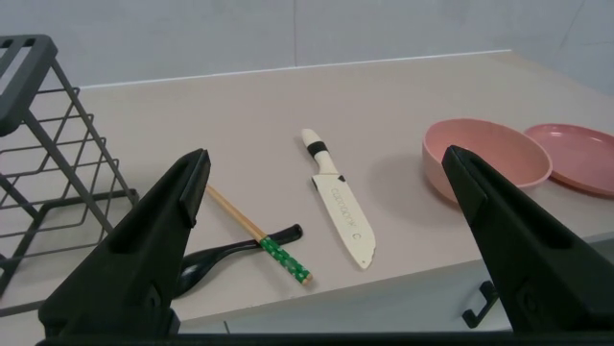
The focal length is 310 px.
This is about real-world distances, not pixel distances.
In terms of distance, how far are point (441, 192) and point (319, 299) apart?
0.680 feet

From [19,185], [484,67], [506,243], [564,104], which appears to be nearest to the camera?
[506,243]

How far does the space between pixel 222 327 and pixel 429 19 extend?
0.832 m

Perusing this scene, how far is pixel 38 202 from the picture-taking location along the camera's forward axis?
14.50 inches

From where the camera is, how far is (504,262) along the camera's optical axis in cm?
9.2

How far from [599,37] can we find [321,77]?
88.5 centimetres

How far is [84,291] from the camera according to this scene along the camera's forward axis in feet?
0.224

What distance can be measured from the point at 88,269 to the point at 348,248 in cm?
30.5

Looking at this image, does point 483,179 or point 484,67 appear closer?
point 483,179

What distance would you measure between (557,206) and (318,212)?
0.317 m

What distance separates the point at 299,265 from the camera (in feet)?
1.051

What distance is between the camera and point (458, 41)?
2.796 ft

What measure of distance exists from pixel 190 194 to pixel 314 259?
0.270 metres

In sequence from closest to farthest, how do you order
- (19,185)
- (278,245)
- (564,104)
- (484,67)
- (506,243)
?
(506,243)
(278,245)
(19,185)
(564,104)
(484,67)

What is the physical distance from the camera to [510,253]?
0.088 metres

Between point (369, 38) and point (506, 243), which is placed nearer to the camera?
point (506, 243)

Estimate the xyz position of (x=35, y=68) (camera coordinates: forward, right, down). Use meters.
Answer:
(0.262, -0.221, -0.092)

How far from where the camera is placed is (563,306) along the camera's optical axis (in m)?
0.069

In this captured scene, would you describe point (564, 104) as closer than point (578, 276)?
No

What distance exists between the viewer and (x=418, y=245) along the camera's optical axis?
369mm

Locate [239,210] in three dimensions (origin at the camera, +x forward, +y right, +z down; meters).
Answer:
(0.414, -0.085, 0.041)

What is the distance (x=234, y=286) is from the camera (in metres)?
0.333

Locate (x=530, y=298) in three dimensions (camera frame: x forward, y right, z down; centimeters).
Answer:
(8.1, 5.8, 3.0)
